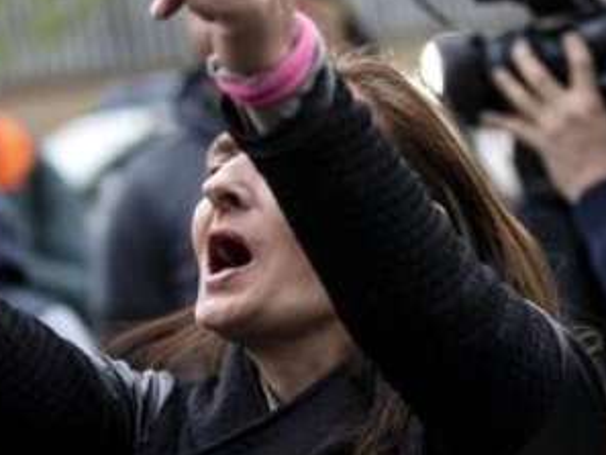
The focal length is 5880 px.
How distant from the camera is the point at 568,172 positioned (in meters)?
8.81

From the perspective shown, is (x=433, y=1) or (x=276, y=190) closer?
(x=276, y=190)

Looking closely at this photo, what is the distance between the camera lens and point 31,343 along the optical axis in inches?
237

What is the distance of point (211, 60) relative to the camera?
540 cm

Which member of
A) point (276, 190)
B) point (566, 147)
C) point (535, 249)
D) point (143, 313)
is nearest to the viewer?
point (276, 190)

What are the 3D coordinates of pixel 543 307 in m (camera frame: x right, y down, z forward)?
(0.25, 0.08, 6.17)

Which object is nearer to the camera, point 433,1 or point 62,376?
point 62,376

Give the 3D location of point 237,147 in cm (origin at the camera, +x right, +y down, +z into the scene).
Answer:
(-6, -7, 553)

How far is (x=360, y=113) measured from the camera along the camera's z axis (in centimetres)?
533

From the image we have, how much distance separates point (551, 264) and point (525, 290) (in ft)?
1.65

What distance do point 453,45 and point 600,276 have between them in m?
0.41

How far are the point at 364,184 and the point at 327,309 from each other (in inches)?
27.2

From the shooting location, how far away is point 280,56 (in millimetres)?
5205

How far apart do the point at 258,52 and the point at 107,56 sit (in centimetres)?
4886

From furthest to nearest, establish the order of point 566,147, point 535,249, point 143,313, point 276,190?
1. point 143,313
2. point 566,147
3. point 535,249
4. point 276,190

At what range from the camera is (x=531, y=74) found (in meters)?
8.81

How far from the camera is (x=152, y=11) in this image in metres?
5.29

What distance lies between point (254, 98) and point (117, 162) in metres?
17.5

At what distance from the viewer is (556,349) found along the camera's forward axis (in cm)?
573

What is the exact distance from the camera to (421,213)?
5420mm

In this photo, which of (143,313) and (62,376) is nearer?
(62,376)

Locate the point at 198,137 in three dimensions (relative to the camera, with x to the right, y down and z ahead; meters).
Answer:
(-0.22, -0.19, 12.65)

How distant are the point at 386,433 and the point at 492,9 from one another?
470 centimetres
